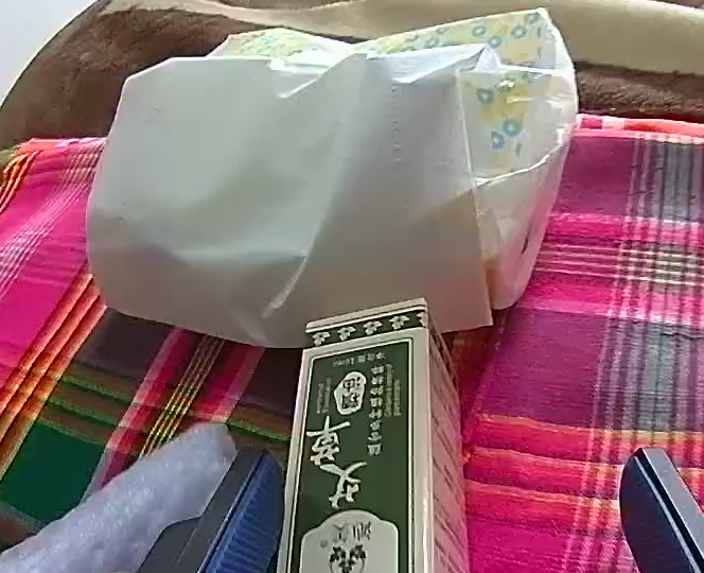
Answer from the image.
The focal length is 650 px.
**What is the distance between pixel (386, 69) and pixel (317, 255), measured point to point? I need it in mm. No need to be exact. Say it as you would aloud.**
forty-nine millimetres

**how far away is pixel (678, 170) from pixel (632, 409)
I need it in mm. No need to be exact. Say it as you would aloud.**
ninety-seven millimetres

**Order pixel (211, 567) and pixel (632, 409) by distance to the camera: which is closest?**
pixel (211, 567)

**Tell me the distance from the viewpoint to pixel (480, 191). I need it in mm. No need to be exact. Say it as you would aloud.**
one hundred forty-nine millimetres

**Report the depth value at pixel (138, 503). I need it in mm. No need to be exact. Say it as you would aloud.**
one hundred thirty-eight millimetres

**Checking: how far is pixel (678, 170) from my camera right now? I need it in mm. No need to be exact. Say it as you would aloud.**
two hundred millimetres

**How far is it from pixel (138, 503) over to pixel (211, 567)? I need it in mm. No need to be exact. Say it as you would aloud.**
sixty millimetres

